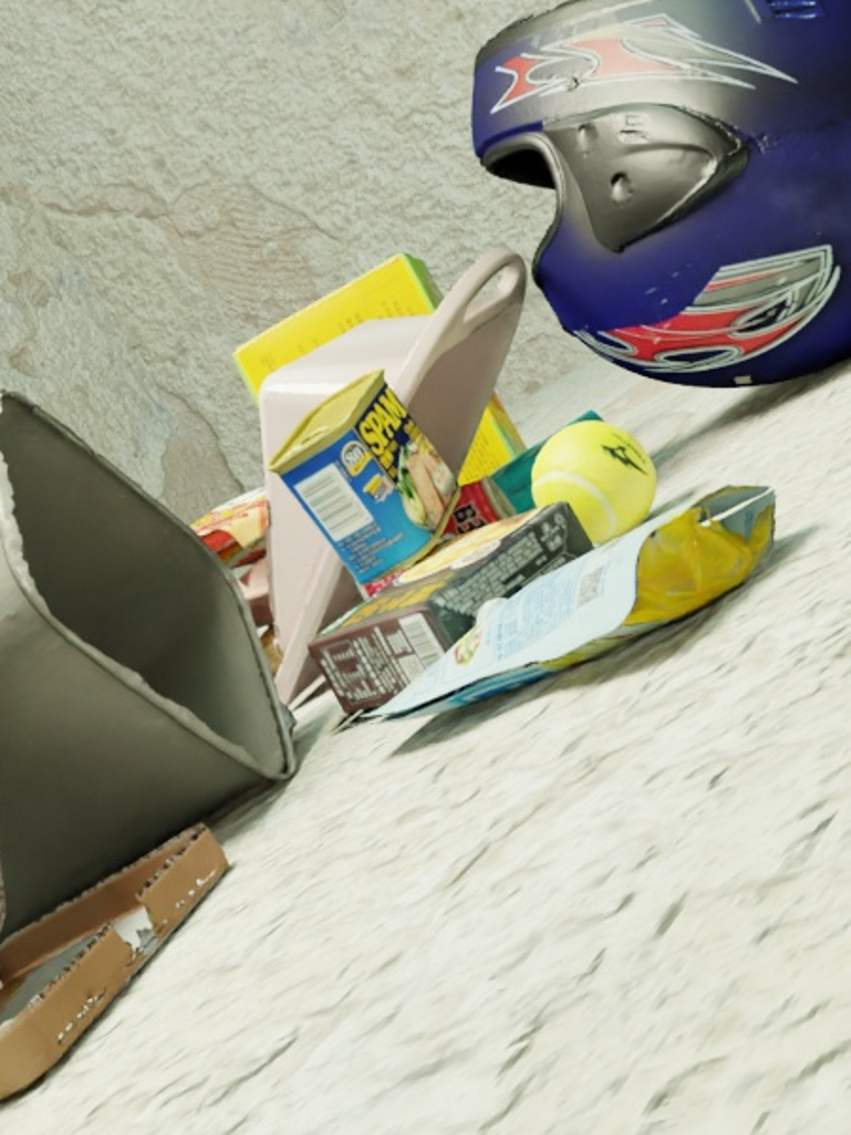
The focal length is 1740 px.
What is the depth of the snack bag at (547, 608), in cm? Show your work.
Edges: (356, 717), (774, 504)
Real span ≈ 18.9 cm
Apparent span = √((774 - 356)² + (717 - 504)²) = 469 px
Depth = focal length × real span / apparent span = 1740 × 18.9 / 469 = 70.1 cm
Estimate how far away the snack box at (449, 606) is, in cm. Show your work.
Edges: (329, 684), (571, 508)
Real span ≈ 15.0 cm
Apparent span = √((571 - 329)² + (684 - 508)²) = 299 px
Depth = focal length × real span / apparent span = 1740 × 15.0 / 299 = 87.3 cm
